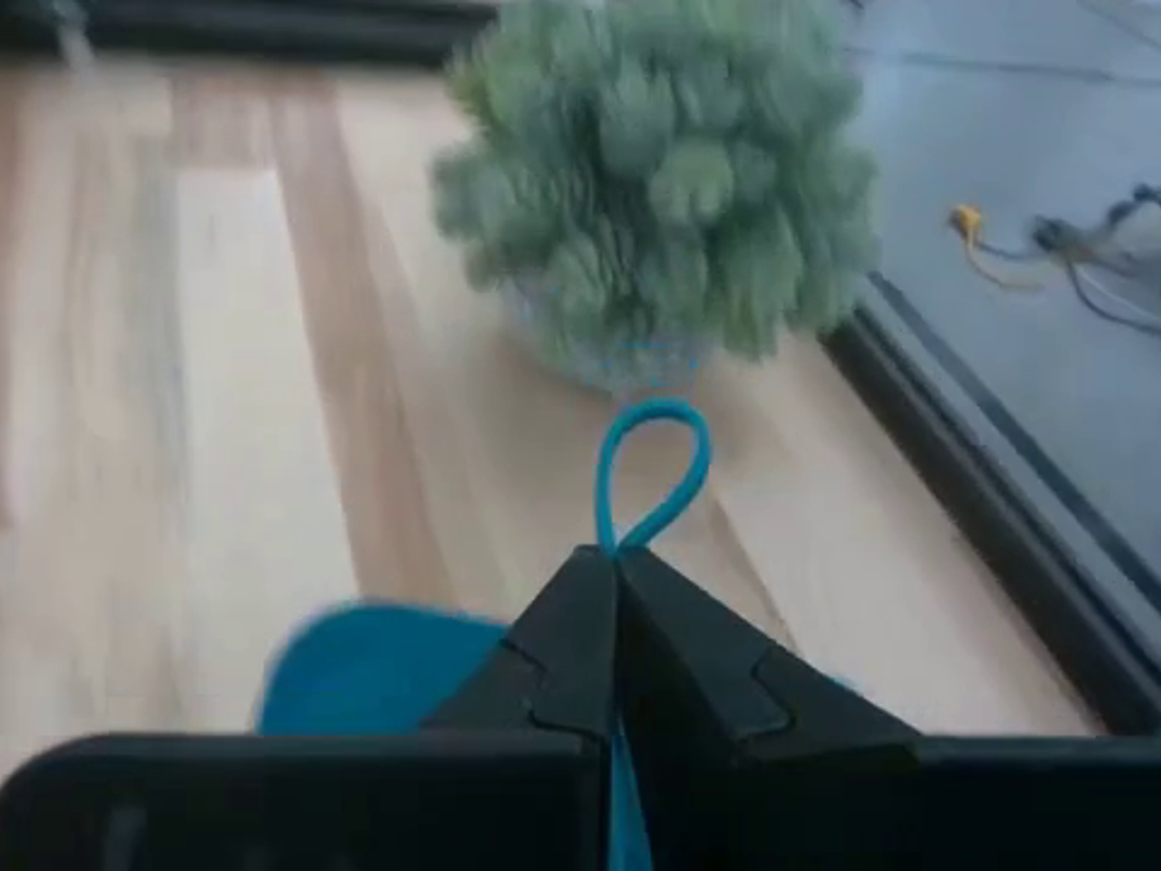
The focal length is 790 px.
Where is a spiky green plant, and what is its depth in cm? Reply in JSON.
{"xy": [649, 189], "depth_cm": 20.6}
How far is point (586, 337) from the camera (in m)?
0.246
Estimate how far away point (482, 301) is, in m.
0.331
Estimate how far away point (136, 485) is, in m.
0.238
